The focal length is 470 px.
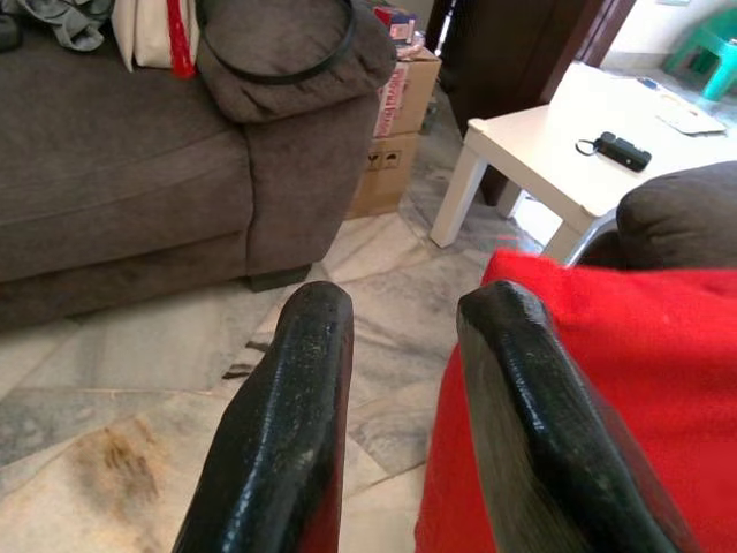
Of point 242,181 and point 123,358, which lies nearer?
point 242,181

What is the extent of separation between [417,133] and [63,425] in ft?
3.00

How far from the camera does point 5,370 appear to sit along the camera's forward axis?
0.80m

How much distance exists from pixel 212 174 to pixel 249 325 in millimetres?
356

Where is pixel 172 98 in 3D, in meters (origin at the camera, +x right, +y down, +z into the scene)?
(-0.282, -0.253, 0.659)

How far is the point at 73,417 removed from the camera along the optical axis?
768mm

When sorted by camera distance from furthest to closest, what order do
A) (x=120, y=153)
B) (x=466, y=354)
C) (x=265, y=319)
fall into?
(x=265, y=319), (x=120, y=153), (x=466, y=354)

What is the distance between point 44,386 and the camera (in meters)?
0.79

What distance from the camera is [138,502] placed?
70.7 cm

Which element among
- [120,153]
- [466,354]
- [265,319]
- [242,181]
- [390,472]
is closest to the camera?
[466,354]

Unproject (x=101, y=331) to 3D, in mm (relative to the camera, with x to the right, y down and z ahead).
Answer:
(-504, 101, 871)

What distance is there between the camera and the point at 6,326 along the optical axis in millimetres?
761

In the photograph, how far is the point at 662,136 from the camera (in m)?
1.15

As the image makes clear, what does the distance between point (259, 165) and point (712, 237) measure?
0.60 meters

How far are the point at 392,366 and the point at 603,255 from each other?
479 mm

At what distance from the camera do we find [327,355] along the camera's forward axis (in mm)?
70

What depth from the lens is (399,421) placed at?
0.88 metres

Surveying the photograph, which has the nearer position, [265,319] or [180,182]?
[180,182]

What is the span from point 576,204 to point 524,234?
446mm

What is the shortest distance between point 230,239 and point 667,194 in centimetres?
65.5

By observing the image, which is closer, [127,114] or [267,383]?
[267,383]

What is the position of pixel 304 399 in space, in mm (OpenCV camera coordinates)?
(-9, 16, 61)

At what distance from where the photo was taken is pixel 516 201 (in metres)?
1.31
